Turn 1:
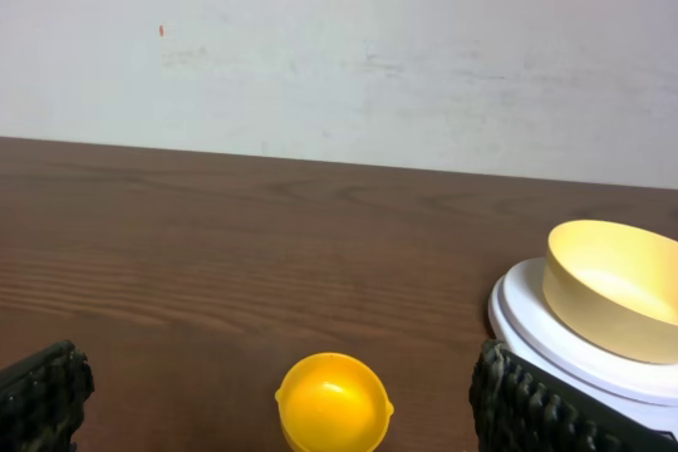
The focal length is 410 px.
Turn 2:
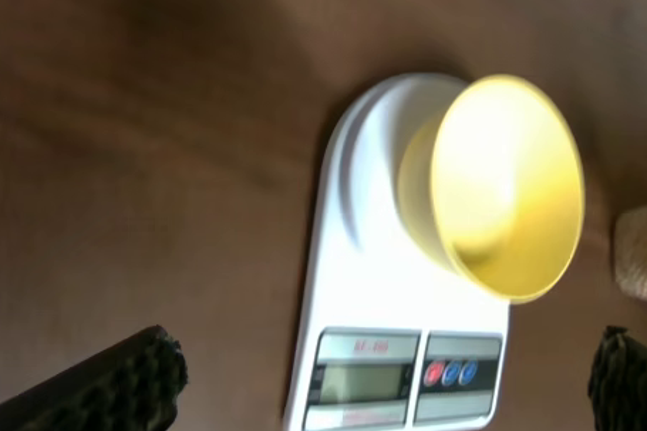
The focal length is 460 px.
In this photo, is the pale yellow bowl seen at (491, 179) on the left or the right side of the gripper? Right.
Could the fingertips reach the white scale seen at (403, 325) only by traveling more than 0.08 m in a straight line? Yes.
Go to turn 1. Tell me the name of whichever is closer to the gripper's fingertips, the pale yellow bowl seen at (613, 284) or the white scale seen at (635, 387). The white scale.
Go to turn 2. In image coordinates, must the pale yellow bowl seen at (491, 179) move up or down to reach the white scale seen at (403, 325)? Down.
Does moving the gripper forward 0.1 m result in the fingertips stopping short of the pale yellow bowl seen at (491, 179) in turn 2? Yes.
